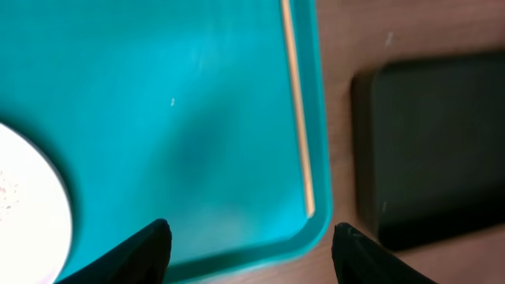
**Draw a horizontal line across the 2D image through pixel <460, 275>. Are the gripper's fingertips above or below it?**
above

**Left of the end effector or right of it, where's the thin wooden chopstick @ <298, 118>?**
right

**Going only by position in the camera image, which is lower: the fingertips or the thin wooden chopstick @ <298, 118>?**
the fingertips

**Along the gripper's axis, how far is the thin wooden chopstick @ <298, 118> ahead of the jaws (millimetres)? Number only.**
158

